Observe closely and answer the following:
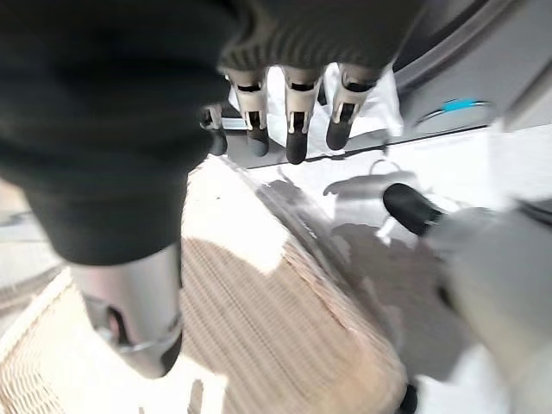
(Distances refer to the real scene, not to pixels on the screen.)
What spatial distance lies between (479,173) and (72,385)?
2.577 ft

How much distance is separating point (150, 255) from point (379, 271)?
560mm

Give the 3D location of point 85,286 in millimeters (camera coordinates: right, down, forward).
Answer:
(-46, 17, 70)

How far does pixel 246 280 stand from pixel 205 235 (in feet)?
0.27

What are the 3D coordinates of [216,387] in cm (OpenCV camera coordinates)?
(-5.7, 20.6, 33.5)

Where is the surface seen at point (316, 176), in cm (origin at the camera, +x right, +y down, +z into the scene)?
(11.8, -9.8, 60.6)

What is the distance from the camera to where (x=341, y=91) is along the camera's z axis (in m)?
0.12

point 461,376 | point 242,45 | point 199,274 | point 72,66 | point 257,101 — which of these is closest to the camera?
point 72,66

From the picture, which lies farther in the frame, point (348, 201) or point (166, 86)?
point (348, 201)

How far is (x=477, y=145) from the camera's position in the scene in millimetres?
550

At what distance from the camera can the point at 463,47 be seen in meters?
0.30

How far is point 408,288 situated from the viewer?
21.20 inches

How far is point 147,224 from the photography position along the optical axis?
65 mm

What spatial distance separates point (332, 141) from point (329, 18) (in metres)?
0.12

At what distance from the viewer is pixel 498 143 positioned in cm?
54.3

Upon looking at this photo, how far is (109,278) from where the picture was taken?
6.8 centimetres

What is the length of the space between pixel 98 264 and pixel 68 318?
371 millimetres

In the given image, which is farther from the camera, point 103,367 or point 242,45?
point 103,367

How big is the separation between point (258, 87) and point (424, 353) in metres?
0.59

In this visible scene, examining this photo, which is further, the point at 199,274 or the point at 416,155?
the point at 416,155

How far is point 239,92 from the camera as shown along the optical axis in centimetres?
14.3

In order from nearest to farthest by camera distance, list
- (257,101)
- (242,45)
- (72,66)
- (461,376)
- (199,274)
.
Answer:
1. (72,66)
2. (242,45)
3. (257,101)
4. (199,274)
5. (461,376)

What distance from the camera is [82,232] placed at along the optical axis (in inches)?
2.38
